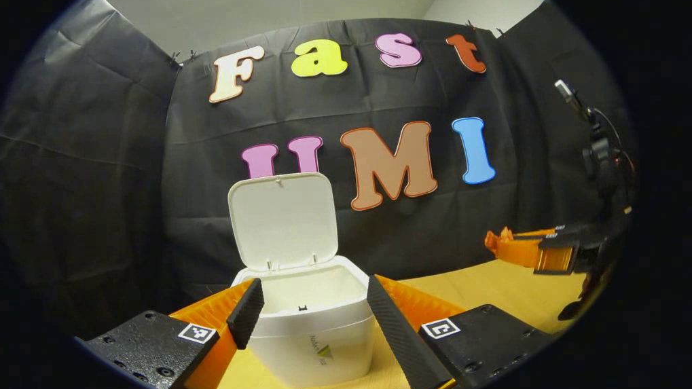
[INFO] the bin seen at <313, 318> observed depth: 0.213 m
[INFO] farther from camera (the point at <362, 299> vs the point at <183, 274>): the point at <183, 274>
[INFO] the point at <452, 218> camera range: 0.730 m
